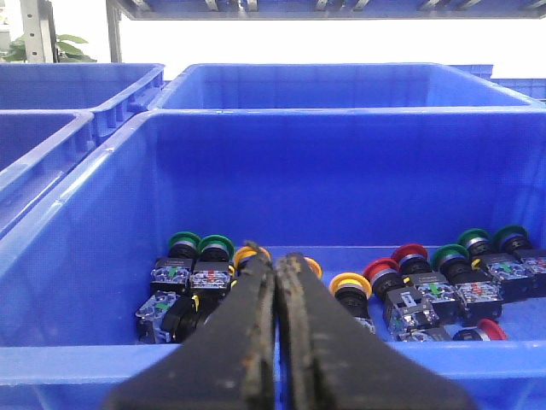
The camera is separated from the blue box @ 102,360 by 14 cm.
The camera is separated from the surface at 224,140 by 42 cm.
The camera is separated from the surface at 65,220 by 24 cm.
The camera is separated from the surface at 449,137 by 43 cm.
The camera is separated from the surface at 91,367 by 14 cm.
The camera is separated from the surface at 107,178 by 30 cm.
